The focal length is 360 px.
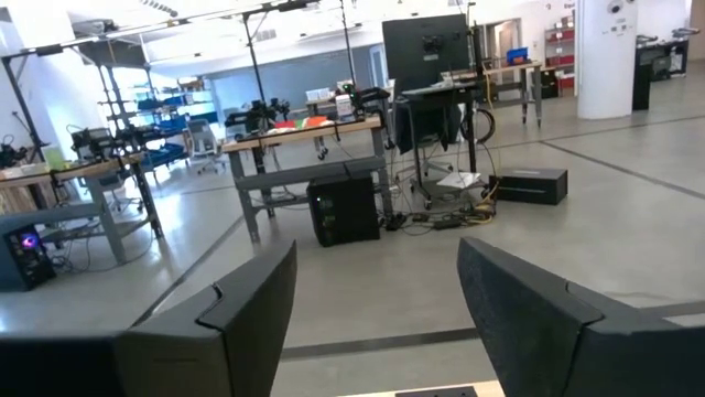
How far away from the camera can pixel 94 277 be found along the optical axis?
2804 mm

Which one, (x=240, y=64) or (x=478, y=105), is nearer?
(x=478, y=105)

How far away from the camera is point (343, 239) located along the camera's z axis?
2.607 metres

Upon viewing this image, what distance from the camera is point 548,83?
19.612ft

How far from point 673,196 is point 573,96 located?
14.628 feet

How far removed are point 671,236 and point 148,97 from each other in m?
5.731

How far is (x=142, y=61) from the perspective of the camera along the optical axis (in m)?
4.857

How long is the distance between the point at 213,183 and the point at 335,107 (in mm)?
2918

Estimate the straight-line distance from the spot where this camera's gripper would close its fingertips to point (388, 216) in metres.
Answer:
2.625

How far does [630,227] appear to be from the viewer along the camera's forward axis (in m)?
2.151

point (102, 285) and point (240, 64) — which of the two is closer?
point (102, 285)

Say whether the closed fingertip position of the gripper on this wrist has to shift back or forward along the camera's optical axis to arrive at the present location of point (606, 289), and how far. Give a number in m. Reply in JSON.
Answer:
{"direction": "forward", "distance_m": 1.558}

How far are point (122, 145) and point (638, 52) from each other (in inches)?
270.33

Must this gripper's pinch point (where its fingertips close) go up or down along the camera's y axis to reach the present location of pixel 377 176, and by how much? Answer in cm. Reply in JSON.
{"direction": "up", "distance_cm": 16.5}

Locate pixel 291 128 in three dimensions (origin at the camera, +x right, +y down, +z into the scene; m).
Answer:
(-0.466, -0.535, 2.840)

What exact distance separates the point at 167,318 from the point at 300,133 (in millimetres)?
2652

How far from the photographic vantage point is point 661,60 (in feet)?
19.804

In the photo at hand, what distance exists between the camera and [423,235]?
8.384ft

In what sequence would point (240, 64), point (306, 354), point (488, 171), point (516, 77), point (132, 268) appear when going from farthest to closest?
point (516, 77)
point (240, 64)
point (488, 171)
point (132, 268)
point (306, 354)

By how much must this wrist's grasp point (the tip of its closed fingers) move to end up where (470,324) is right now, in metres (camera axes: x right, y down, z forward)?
(0.529, 0.556, 1.486)

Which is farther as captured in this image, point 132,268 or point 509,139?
point 509,139

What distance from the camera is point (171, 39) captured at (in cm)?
498.7

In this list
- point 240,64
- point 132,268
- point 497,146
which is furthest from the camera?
point 240,64

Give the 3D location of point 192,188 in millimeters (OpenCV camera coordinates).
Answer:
(-2247, -115, 5082)

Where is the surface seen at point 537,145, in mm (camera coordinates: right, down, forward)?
(2243, -613, 4282)

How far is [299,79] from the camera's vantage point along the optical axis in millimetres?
4996

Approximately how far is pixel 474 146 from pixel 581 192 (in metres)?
0.900
